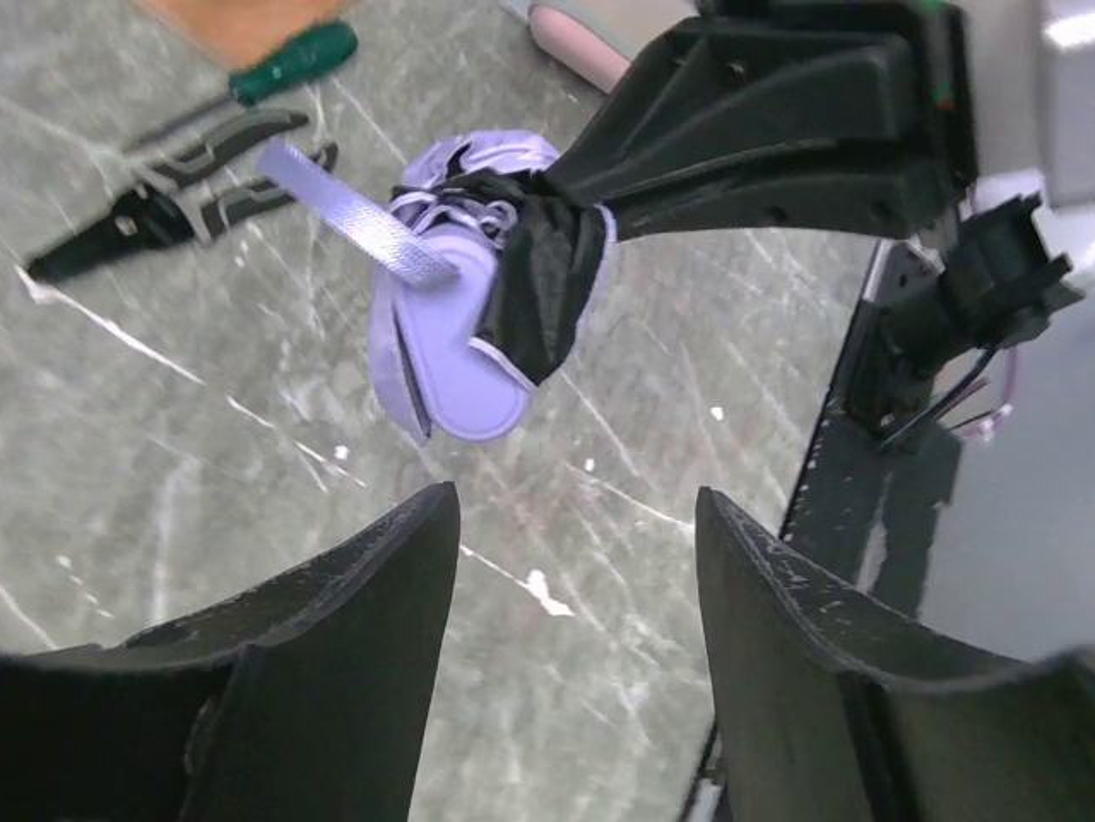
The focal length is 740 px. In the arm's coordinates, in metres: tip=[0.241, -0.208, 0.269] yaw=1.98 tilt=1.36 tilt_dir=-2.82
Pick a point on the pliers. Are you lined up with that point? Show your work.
Pliers: at (151, 223)
Going straight down, the gripper lands at: (397, 663)
Offset right in the picture ≈ -0.158 m
Offset up in the picture ≈ 0.209 m
Picture right, in the arm's axes = (cos(yaw), sin(yaw)) = (cos(1.98), sin(1.98)) = (-0.398, 0.917)
Picture up, in the arm's axes = (-sin(yaw), cos(yaw)) = (-0.917, -0.398)
Move = offset right × picture right + offset up × picture up = -0.158 × (-0.398, 0.917) + 0.209 × (-0.917, -0.398) = (-0.129, -0.228) m
Goal = tip + move = (0.241, -0.208) + (-0.129, -0.228) = (0.112, -0.436) m
Length of the move = √((-0.129)² + (-0.228)²) = 0.262 m
Lined up (within 0.02 m)? 0.262 ≥ 0.02, so no
